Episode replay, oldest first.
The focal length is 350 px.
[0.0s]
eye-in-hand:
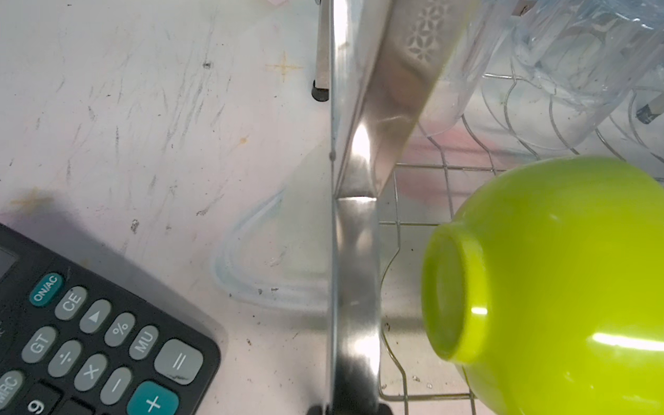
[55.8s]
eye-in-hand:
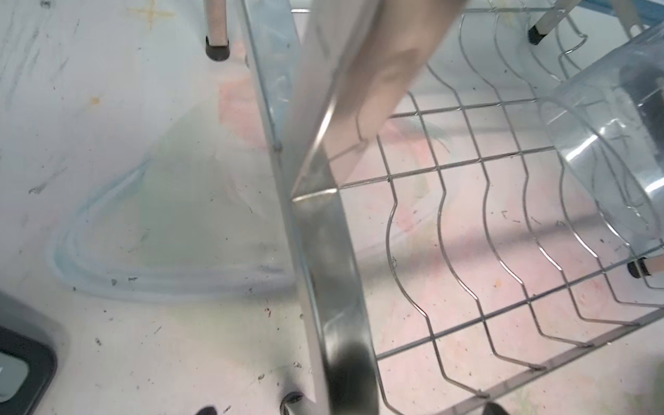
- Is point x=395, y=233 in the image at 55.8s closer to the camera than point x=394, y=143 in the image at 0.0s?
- nope
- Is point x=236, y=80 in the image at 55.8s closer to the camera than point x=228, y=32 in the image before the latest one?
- yep
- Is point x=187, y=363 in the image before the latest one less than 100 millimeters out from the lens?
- nope
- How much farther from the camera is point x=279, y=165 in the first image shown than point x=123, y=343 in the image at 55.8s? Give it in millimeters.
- 73 millimeters
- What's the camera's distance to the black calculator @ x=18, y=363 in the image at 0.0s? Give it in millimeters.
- approximately 181 millimeters
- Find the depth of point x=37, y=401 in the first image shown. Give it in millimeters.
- approximately 176 millimeters
